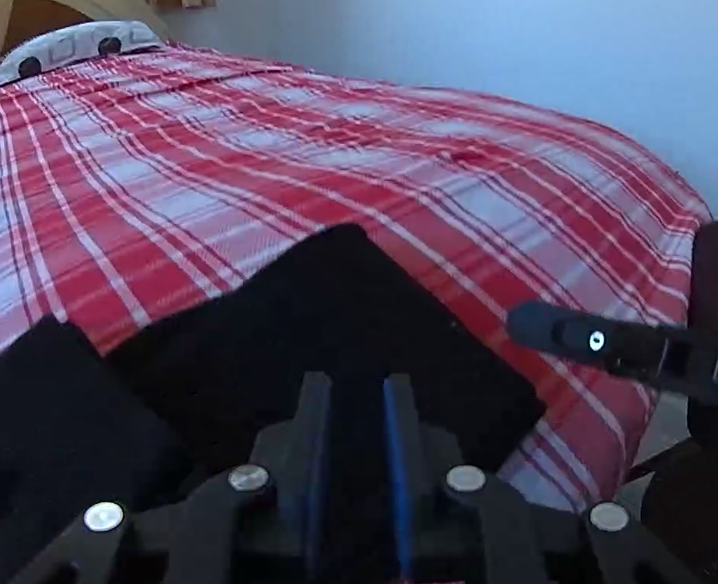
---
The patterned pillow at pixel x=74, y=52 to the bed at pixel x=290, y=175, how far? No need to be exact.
1191 millimetres
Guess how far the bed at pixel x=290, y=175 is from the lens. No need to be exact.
386 millimetres
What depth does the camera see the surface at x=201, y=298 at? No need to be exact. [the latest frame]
241 millimetres
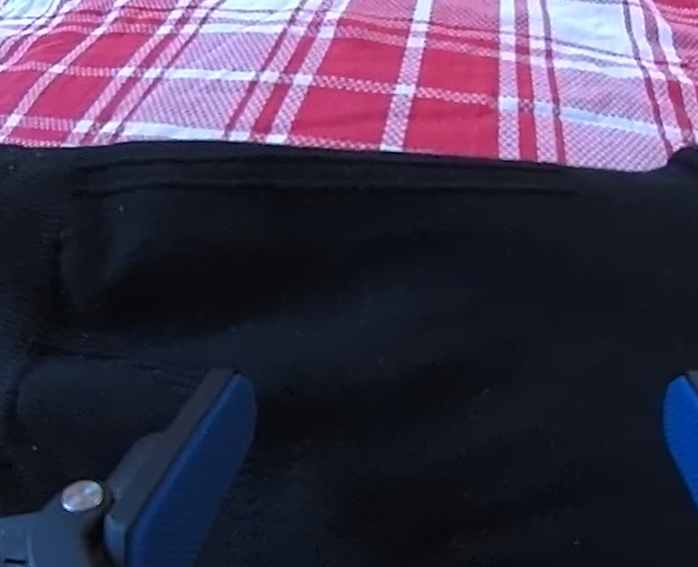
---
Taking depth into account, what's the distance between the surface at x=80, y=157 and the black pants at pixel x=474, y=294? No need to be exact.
115 millimetres
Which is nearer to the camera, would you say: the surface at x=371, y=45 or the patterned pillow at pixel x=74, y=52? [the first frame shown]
the patterned pillow at pixel x=74, y=52
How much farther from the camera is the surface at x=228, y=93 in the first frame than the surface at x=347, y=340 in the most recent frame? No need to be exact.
591 millimetres
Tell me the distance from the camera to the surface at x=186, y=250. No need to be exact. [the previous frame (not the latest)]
278 millimetres
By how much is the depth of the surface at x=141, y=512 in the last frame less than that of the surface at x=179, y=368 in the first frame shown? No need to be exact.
123 millimetres
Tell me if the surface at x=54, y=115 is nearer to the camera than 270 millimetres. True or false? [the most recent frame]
true
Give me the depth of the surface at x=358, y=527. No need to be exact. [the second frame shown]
115 millimetres
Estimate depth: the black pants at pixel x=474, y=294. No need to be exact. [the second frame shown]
137 millimetres
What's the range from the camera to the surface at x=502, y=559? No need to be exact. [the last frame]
108 millimetres
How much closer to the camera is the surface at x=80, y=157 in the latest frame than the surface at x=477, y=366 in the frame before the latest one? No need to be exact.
50 millimetres
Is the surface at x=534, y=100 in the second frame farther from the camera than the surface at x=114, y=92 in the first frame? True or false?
false
